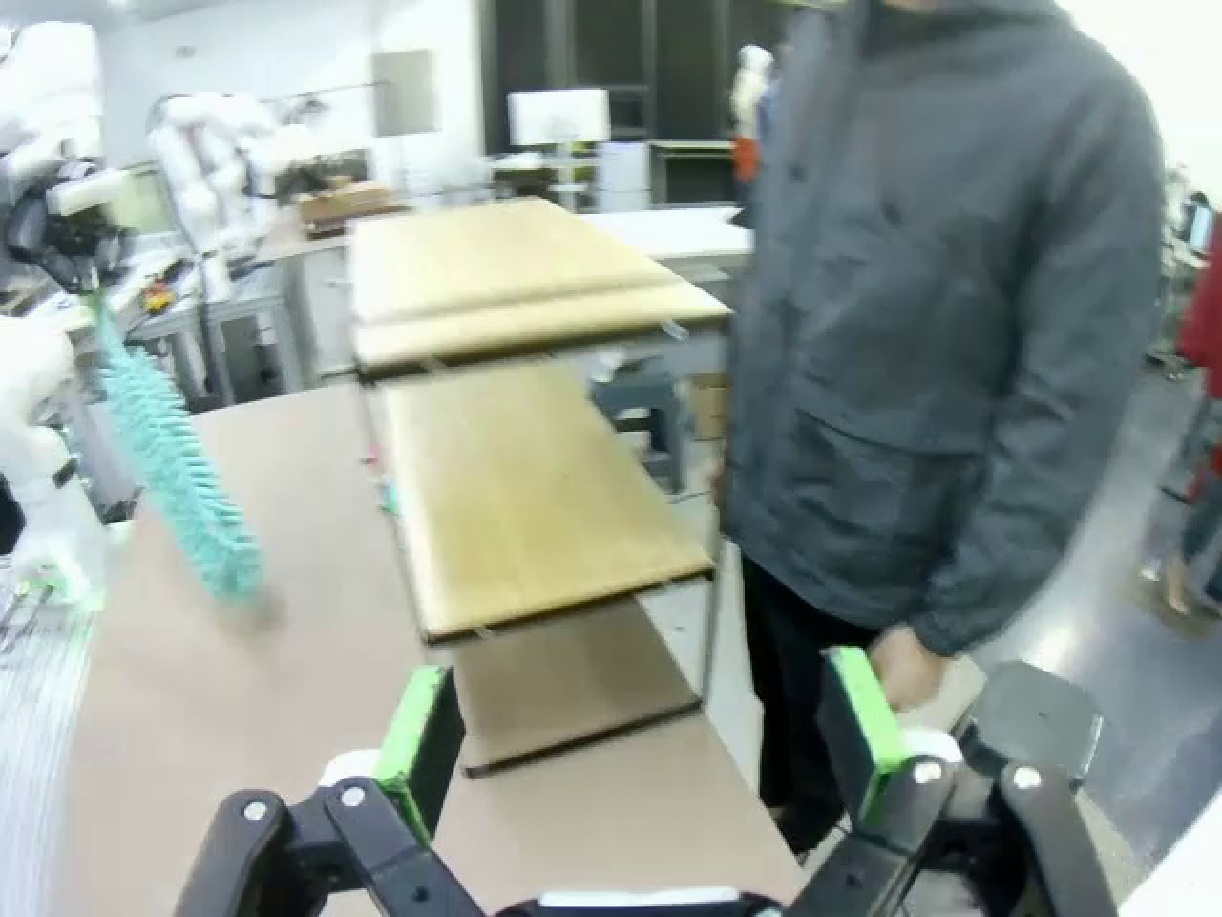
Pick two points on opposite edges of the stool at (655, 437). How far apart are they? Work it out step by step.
Actual span ≈ 48.3 cm
Edge pixels: (621, 367), (680, 487)
Span in the image = √((680 − 621)² + (487 − 367)²) = 134 px
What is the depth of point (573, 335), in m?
0.350
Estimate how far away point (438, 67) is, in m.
5.259
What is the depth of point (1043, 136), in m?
0.364
